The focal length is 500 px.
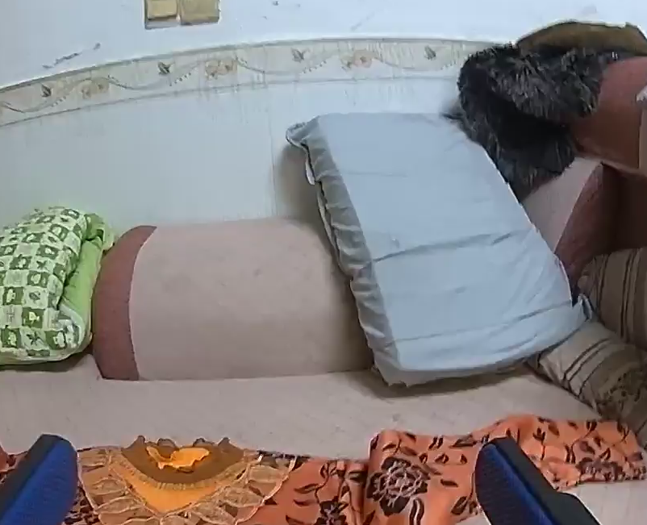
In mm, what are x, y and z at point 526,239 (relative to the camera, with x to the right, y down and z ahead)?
(372, -46, 854)

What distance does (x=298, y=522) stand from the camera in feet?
1.642

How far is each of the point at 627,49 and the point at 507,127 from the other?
333 mm

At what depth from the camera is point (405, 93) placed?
109.7 centimetres

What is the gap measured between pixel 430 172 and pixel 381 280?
0.278 meters

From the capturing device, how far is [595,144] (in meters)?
0.851

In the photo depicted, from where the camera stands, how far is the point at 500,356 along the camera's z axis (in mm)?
734

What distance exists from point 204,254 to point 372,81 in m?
0.552

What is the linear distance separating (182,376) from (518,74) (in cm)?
88.2

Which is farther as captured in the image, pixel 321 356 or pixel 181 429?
pixel 321 356

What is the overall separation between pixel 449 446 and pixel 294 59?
87.2 centimetres

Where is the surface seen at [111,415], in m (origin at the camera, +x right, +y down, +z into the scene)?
(-0.334, 0.243, 0.711)

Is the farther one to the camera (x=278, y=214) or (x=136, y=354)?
(x=278, y=214)

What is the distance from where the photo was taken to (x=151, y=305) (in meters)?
0.863

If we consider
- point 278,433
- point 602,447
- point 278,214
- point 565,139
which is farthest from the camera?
point 278,214

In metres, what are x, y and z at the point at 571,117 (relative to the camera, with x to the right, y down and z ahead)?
(0.512, -0.300, 0.897)

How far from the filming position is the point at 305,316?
2.841 feet

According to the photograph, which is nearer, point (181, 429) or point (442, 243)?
point (181, 429)

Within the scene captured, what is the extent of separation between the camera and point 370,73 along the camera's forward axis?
108.1 centimetres

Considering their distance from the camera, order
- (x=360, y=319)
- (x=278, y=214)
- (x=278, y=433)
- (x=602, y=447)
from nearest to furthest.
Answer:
(x=602, y=447) < (x=278, y=433) < (x=360, y=319) < (x=278, y=214)

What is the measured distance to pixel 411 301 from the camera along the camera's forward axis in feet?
2.475

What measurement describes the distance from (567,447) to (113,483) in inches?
23.68

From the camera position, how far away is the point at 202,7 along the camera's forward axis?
1.017 metres
